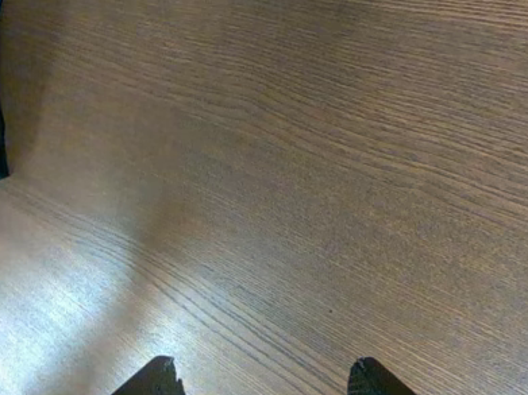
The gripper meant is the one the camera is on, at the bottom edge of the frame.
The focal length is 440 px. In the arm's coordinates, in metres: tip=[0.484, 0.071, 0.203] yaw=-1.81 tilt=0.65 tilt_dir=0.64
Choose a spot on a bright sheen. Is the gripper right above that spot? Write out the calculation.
Bright sheen: at (126, 270)
Where the gripper would land: (432, 267)
Offset right in the image ≈ -0.282 m
Offset up in the image ≈ -0.024 m
Image right, in the arm's axes = (cos(yaw), sin(yaw)) = (cos(-1.81), sin(-1.81)) = (-0.237, -0.972)
Image up, in the arm's axes = (-sin(yaw), cos(yaw)) = (0.972, -0.237)
Move = offset right × image right + offset up × image up = -0.282 × (-0.237, -0.972) + (-0.024) × (0.972, -0.237) = (0.044, 0.280) m
New position = tip + move = (0.484, 0.071) + (0.044, 0.280) = (0.528, 0.351) m
Length of the move = √(0.044² + 0.280²) = 0.283 m
Lined up (within 0.02 m)? 0.283 ≥ 0.02, so no
